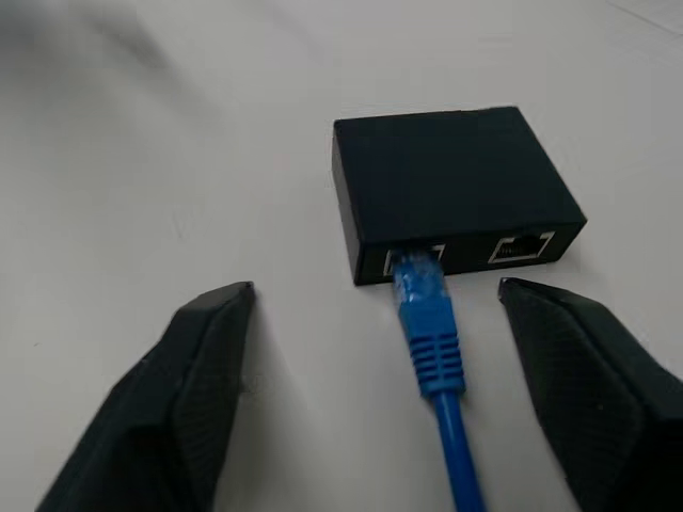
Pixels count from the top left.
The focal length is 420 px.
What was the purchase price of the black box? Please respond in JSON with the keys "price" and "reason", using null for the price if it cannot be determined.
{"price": null, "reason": "The purchase price cannot be determined from the photo."}
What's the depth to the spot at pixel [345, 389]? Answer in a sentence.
In this image, the depth of the spot at pixel [345, 389] is roughly 0.095 metres.
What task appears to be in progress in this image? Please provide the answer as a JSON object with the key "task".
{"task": "Plugging a blue network cable into, or unplugging it from, a port on a black box"}
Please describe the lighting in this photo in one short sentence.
The lighting is soft and rather dim, with faint shadows on the pale surface.
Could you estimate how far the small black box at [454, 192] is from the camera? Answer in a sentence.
The range from the camera to the small black box at [454, 192] is 0.106 metres.
